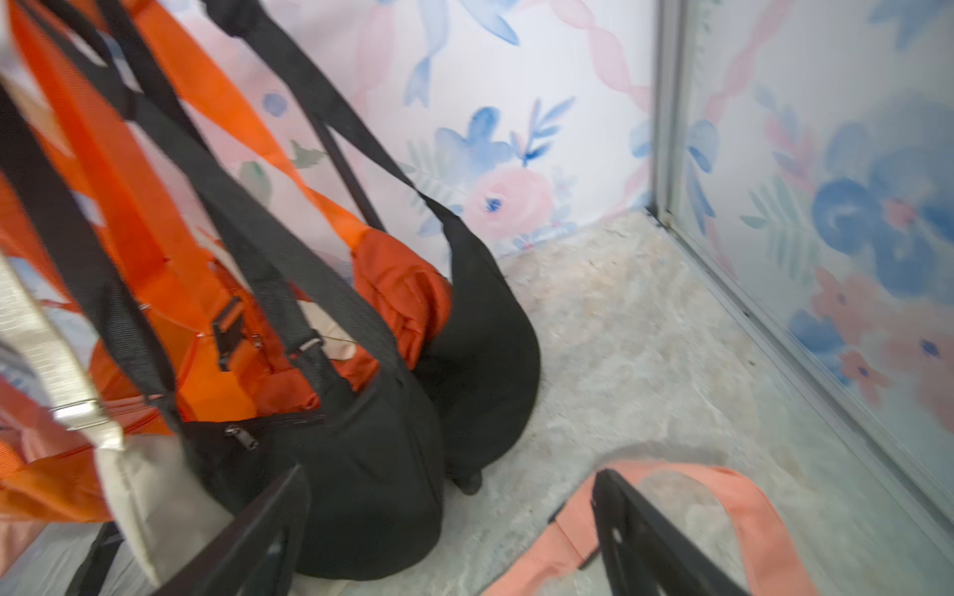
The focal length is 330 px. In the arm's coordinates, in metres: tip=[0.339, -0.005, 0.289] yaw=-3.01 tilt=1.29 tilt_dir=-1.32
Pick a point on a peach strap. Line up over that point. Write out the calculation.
Peach strap: pixel (776, 574)
Spot straight below the gripper: below the picture
Offset right in the picture ≈ 0.143 m
Offset up in the picture ≈ 0.014 m
Picture right, in the arm's axes = (cos(yaw), sin(yaw)) = (cos(-3.01), sin(-3.01)) = (-0.991, -0.131)
Picture up, in the arm's axes = (-sin(yaw), cos(yaw)) = (0.131, -0.991)
Move = offset right × picture right + offset up × picture up = 0.143 × (-0.991, -0.131) + 0.014 × (0.131, -0.991) = (-0.140, -0.033) m
New position = tip + move = (0.339, -0.005) + (-0.140, -0.033) = (0.199, -0.038) m
Length of the move = √((-0.140)² + (-0.033)²) = 0.144 m
Lined up already (within 0.02 m)? 0.144 ≥ 0.02, so no
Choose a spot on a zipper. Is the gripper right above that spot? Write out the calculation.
Zipper: pixel (233, 429)
Spot straight below the gripper: below the picture
Offset right in the picture ≈ -0.284 m
Offset up in the picture ≈ 0.119 m
Picture right, in the arm's axes = (cos(yaw), sin(yaw)) = (cos(-3.01), sin(-3.01)) = (-0.991, -0.131)
Picture up, in the arm's axes = (-sin(yaw), cos(yaw)) = (0.131, -0.991)
Move = offset right × picture right + offset up × picture up = -0.284 × (-0.991, -0.131) + 0.119 × (0.131, -0.991) = (0.297, -0.081) m
New position = tip + move = (0.339, -0.005) + (0.297, -0.081) = (0.636, -0.086) m
Length of the move = √(0.297² + (-0.081)²) = 0.308 m
Lined up (within 0.02 m)? 0.308 ≥ 0.02, so no
